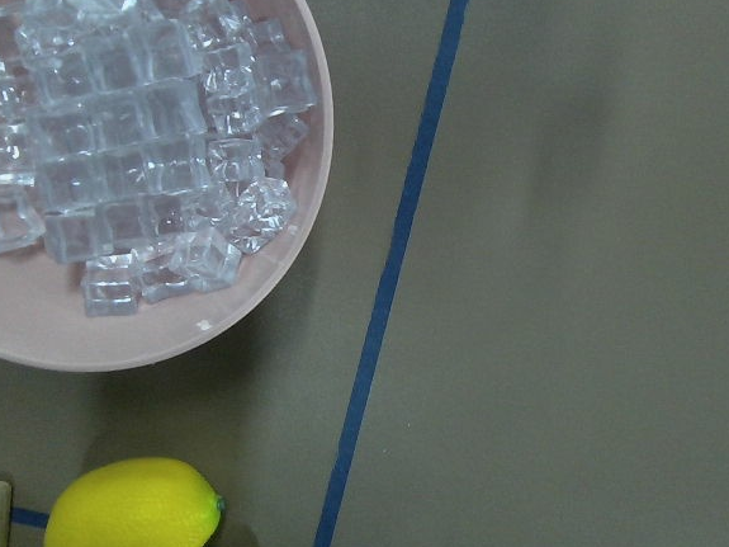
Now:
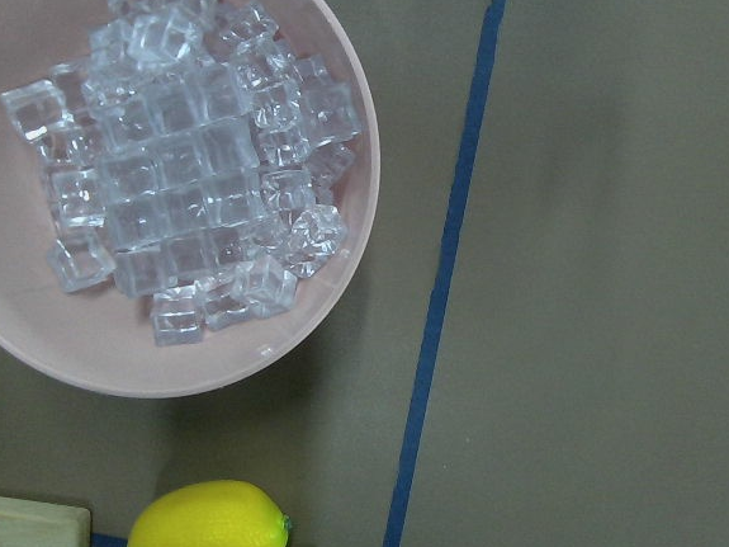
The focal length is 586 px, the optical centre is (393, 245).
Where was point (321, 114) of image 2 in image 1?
[275, 82]
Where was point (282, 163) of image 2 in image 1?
[230, 130]
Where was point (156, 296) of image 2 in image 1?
[89, 263]
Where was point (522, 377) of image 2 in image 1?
[467, 364]
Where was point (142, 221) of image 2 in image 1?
[76, 183]
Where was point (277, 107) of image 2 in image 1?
[227, 71]
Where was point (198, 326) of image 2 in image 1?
[133, 298]
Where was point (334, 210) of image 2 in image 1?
[283, 184]
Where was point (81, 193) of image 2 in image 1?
[10, 148]
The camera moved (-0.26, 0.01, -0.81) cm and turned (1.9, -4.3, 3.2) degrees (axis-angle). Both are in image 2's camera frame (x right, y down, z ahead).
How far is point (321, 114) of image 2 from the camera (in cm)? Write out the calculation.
In image 1: (275, 82)
Lens distortion: small
With the camera's turn undone = (275, 82) rotated by (-1.9, 4.3, -3.2) degrees = (313, 110)
Disparity in x = 313 - 321 = -8 px, too small to triangulate
Depth ≈ 27.7 cm
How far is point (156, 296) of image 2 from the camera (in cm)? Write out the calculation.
In image 1: (89, 263)
Lens distortion: small
With the camera's turn undone = (89, 263) rotated by (-1.9, 4.3, -3.2) degrees = (144, 297)
Disparity in x = 144 - 156 = -12 px
Pixels from centre = 144 - 393 = -249 px
Depth = (focal length * move right - pixels from centre * move ahead) / disparity = (586 * (-0.26) - (-249) * (-0.81)) / (-12) = (-152.36 - 201.69) / (-12) = -354.05 / (-12) = 29.5 cm
